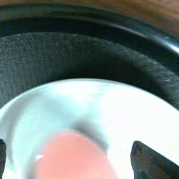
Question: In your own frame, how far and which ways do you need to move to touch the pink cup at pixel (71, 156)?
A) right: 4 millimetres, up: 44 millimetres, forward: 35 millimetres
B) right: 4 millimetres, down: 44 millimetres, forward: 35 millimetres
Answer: B

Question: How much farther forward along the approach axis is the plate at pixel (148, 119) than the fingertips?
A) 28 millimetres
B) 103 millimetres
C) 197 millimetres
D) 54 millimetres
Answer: A

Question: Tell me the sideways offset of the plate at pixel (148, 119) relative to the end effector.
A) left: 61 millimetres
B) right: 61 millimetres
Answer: B

